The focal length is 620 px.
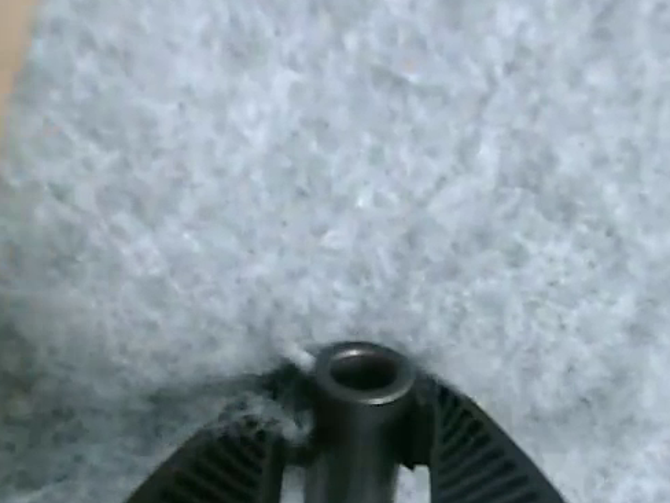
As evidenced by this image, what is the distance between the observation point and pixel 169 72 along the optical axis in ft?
0.33

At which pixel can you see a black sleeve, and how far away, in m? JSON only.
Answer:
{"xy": [360, 441], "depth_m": 0.107}

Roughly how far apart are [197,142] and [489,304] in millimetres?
60

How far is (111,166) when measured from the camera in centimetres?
10.6

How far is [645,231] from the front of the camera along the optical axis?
108mm

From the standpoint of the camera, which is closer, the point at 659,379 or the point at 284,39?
the point at 284,39

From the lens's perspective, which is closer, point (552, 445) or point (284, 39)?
point (284, 39)

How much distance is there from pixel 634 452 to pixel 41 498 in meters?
0.13

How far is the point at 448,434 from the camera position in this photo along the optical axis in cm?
10.3

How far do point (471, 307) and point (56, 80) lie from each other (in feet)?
0.26

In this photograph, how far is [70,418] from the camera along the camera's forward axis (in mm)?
127

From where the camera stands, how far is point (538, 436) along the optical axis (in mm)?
127

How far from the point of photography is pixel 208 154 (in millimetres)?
105

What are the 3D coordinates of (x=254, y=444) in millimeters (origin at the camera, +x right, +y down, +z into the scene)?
(-13, 32, 102)

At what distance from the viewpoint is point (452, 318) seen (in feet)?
0.38

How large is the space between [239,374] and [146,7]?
66 millimetres

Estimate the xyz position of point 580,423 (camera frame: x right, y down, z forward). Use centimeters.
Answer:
(5.2, 3.6, 12.6)
